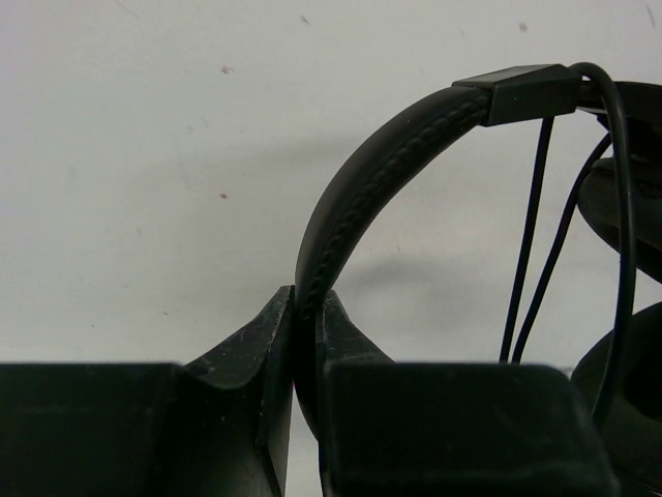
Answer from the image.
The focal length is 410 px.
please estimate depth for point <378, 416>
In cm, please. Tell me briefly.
Seen from the camera, point <378, 416> lies at a depth of 3.2 cm.
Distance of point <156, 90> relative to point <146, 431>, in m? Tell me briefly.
Point <146, 431> and point <156, 90> sit about 0.416 m from each other.
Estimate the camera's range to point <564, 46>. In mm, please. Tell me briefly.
Measured from the camera, point <564, 46> is 356 mm away.
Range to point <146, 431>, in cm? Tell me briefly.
Along the camera's viewing axis, point <146, 431> is 3.4 cm out.
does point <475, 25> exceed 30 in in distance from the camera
no
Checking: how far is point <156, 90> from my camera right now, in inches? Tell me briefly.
The camera sees point <156, 90> at a depth of 15.2 in.
